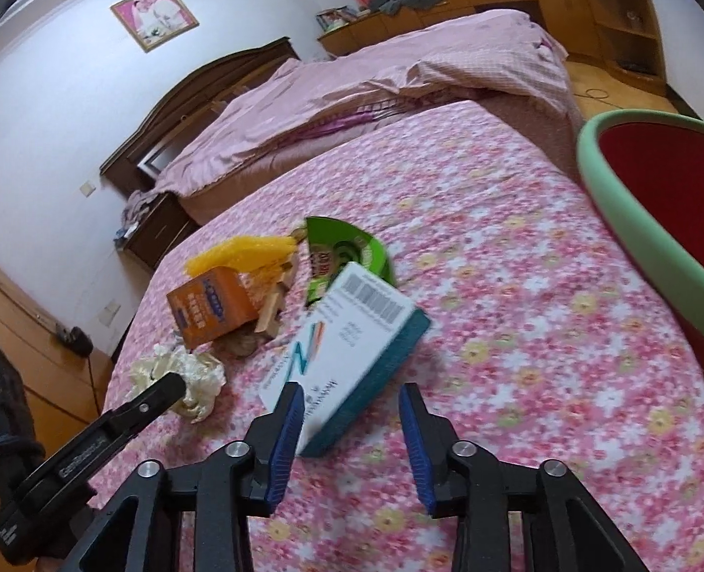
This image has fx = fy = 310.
Locate the white-and-teal box and estimate the distance from the camera (cm). Answer: (346, 339), 13.7 cm
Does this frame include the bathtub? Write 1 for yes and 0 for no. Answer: 0
is the spot at (400, 217) nearer to camera compared to the spot at (535, 450)
Write 1 for yes and 0 for no. Answer: 0
Distance of the spot at (285, 302) from the lens (cm)? Answer: around 22.4 cm
